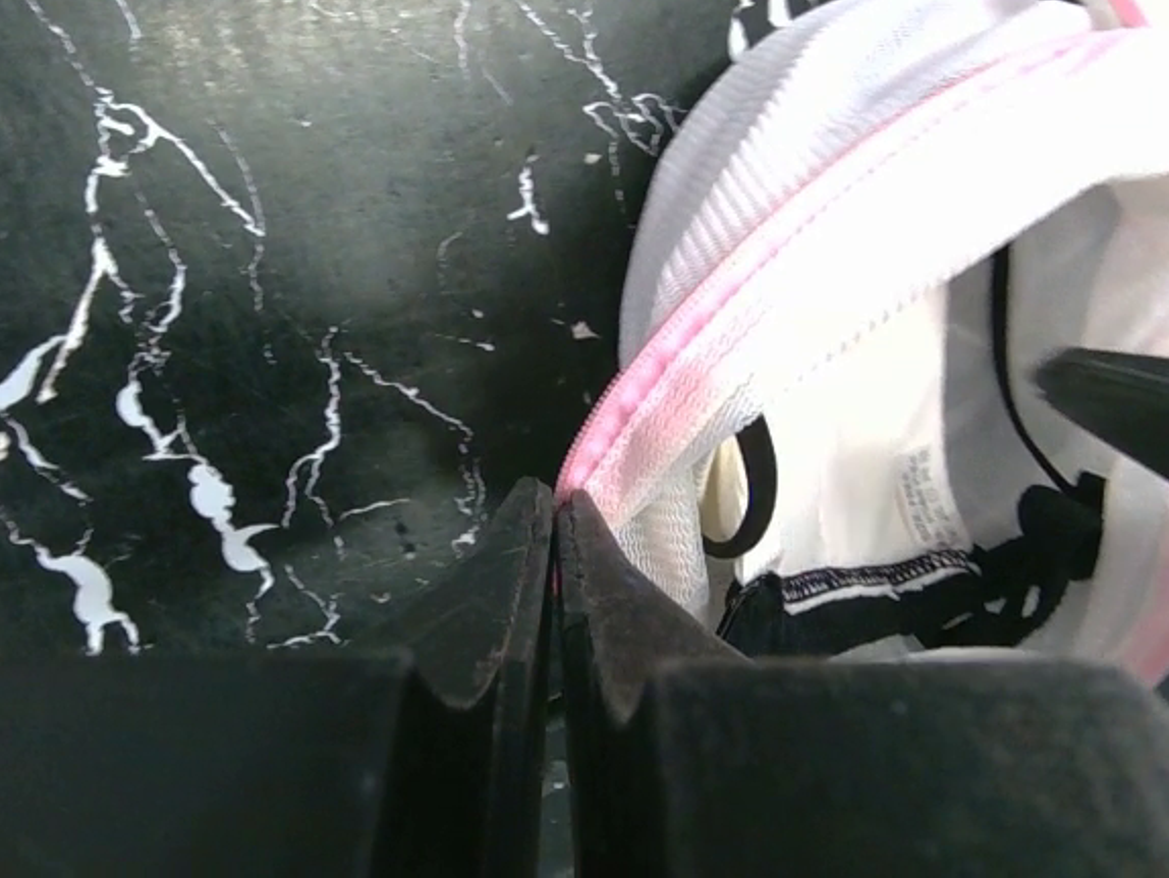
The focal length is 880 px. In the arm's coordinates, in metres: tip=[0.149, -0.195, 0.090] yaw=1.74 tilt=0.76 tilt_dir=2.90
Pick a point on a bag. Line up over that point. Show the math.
Bag: at (992, 176)
Where the gripper would land: (448, 413)
Offset right in the image ≈ 0.061 m
Offset up in the image ≈ 0.054 m
Image right, in the arm's axes = (cos(yaw), sin(yaw)) = (cos(1.74), sin(1.74)) = (-0.168, 0.986)
Image up, in the arm's axes = (-sin(yaw), cos(yaw)) = (-0.986, -0.168)
Move = offset right × image right + offset up × image up = 0.061 × (-0.168, 0.986) + 0.054 × (-0.986, -0.168) = (-0.063, 0.051) m
New position = tip + move = (0.149, -0.195) + (-0.063, 0.051) = (0.086, -0.144) m
Length of the move = √((-0.063)² + 0.051²) = 0.081 m
Lined up before moving (within 0.02 m)? 0.081 ≥ 0.02, so no
